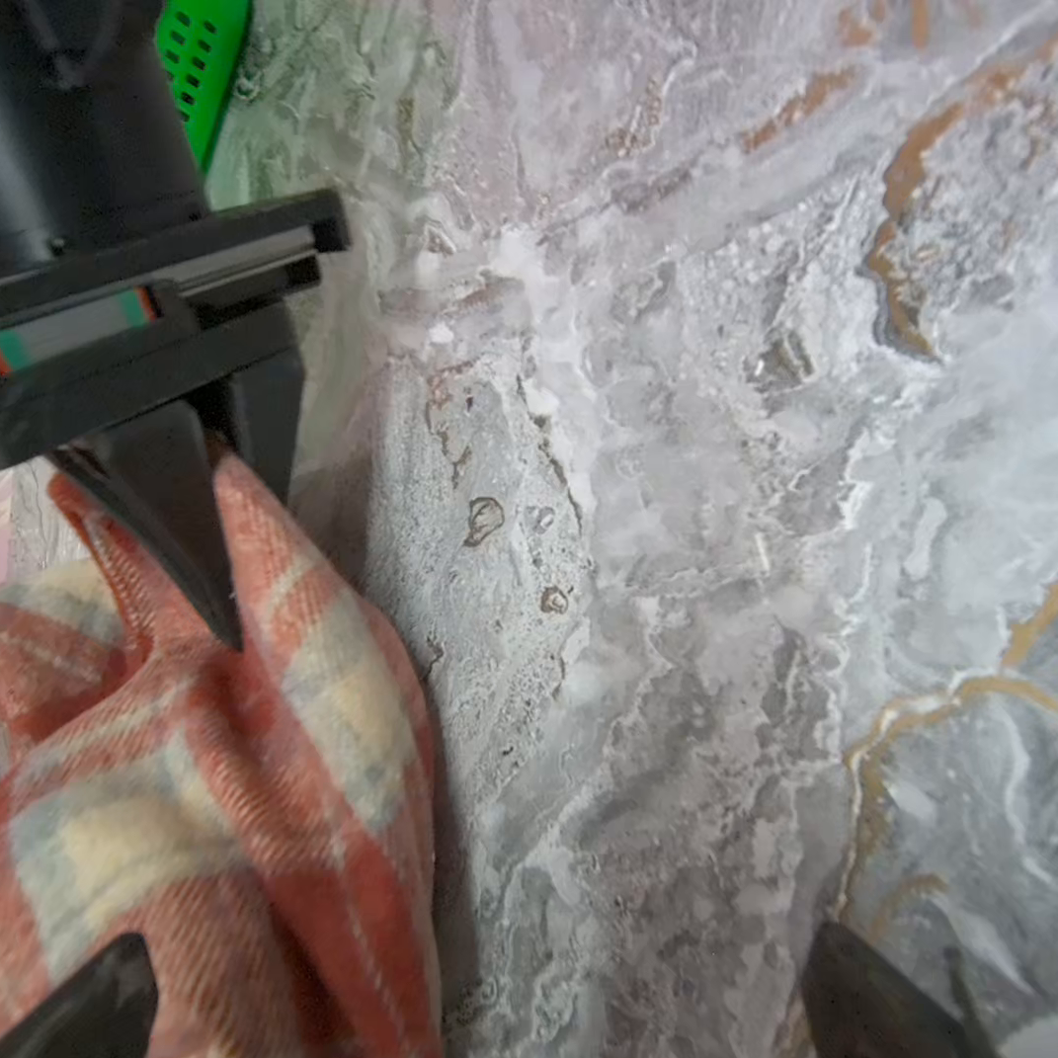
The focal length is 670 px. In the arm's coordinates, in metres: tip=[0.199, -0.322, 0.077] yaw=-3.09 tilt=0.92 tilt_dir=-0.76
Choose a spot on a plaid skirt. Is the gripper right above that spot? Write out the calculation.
Plaid skirt: at (200, 822)
Spot straight below the gripper: (692, 864)
Error right in the picture ≈ -0.079 m
Error up in the picture ≈ 0.009 m
Picture right, in the arm's axes = (cos(yaw), sin(yaw)) = (cos(-3.09), sin(-3.09)) = (-0.999, -0.052)
Picture up, in the arm's axes = (-sin(yaw), cos(yaw)) = (0.052, -0.999)
Move = error right · picture right + error up · picture up = -0.079 · (-0.999, -0.052) + 0.009 · (0.052, -0.999) = (0.079, -0.005) m
Target = tip + move = (0.199, -0.322) + (0.079, -0.005) = (0.278, -0.327) m
Distance to move = √(0.079² + (-0.005)²) = 0.079 m
Lined up (within 0.02 m)? 0.079 ≥ 0.02, so no
